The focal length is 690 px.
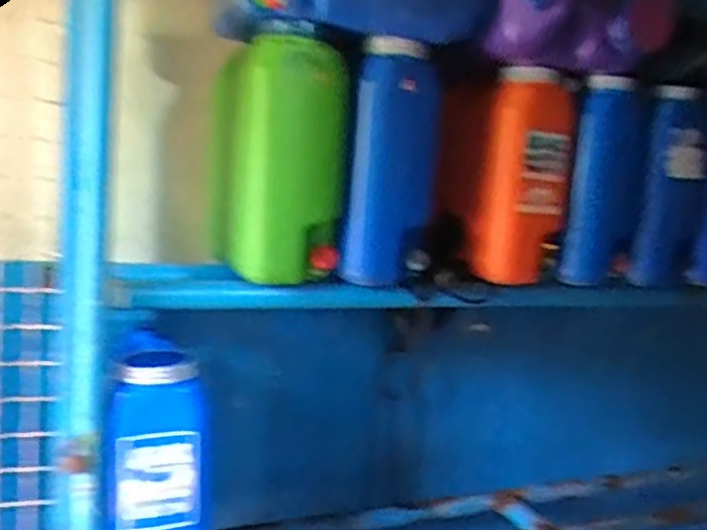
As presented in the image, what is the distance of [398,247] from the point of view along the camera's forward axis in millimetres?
1212

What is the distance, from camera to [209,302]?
44.50 inches

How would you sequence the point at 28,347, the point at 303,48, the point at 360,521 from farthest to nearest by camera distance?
the point at 360,521 > the point at 303,48 > the point at 28,347

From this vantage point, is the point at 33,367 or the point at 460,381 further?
the point at 460,381

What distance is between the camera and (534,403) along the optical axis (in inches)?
69.34

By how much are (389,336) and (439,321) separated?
11.4cm

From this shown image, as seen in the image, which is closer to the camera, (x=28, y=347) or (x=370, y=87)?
(x=28, y=347)

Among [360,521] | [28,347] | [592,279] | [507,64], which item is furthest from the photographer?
[360,521]

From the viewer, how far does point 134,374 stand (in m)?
1.065

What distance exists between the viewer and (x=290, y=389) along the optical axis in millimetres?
1490

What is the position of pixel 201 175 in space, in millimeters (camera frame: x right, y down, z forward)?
(-314, -186, 1427)

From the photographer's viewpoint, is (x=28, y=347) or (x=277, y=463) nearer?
(x=28, y=347)

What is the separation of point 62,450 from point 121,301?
0.778 feet

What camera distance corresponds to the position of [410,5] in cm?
111.6

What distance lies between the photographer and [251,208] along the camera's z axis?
1.138 metres

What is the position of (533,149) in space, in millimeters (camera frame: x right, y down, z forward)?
(327, -210, 1252)

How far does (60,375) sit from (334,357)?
2.031 feet

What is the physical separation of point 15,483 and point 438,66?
96.2 centimetres

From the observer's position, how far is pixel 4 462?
1015 mm

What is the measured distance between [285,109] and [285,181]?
114 millimetres

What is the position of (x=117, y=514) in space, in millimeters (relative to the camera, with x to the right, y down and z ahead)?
(-369, 390, 1077)

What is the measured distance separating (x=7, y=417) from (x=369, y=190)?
2.163ft

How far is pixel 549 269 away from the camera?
4.494 feet
